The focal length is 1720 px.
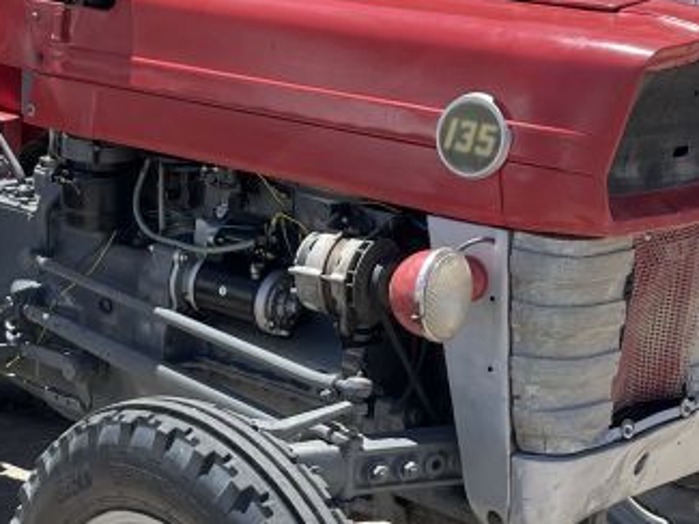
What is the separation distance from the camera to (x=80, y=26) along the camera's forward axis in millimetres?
3479

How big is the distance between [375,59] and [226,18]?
0.35 meters

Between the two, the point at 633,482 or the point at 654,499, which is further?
the point at 654,499

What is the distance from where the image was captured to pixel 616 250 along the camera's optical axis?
2.98 meters

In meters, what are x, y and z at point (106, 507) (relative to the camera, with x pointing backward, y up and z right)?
(-2.85, -0.41, -0.41)

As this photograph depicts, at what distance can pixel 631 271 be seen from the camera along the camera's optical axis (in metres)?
3.06

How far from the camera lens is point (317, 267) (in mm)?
3054

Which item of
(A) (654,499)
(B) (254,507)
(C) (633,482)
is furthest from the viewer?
(A) (654,499)

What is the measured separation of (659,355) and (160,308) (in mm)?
971

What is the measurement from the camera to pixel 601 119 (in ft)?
9.18

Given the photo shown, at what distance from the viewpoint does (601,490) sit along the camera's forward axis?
3.11 m

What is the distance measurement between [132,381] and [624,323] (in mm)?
1071

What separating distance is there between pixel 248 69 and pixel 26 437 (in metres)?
2.11

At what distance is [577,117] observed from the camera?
111 inches

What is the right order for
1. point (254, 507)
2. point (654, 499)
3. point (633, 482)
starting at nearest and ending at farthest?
point (254, 507)
point (633, 482)
point (654, 499)

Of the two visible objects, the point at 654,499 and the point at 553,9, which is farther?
the point at 654,499

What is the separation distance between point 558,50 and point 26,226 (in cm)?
153

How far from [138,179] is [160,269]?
215 mm

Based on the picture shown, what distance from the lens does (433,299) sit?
284 cm

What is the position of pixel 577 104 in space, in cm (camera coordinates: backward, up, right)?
(-282, 25, 36)

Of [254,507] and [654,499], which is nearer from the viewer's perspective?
[254,507]

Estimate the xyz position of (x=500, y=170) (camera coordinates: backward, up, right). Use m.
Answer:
(-2.88, 0.15, 0.24)

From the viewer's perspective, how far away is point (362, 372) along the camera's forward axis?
3152 mm
